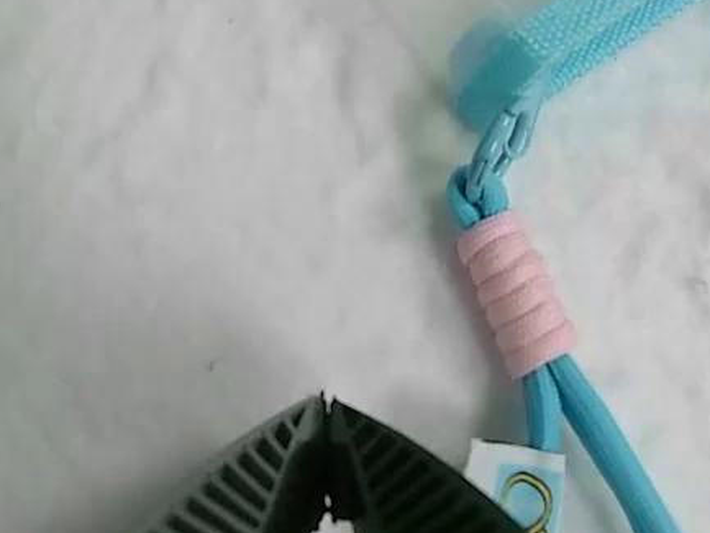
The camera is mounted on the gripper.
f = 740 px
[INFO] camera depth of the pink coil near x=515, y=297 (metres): 0.156
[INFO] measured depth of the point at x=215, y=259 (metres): 0.163
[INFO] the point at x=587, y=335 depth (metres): 0.165
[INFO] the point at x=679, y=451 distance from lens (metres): 0.162
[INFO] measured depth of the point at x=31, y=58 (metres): 0.167
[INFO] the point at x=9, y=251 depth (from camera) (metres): 0.159
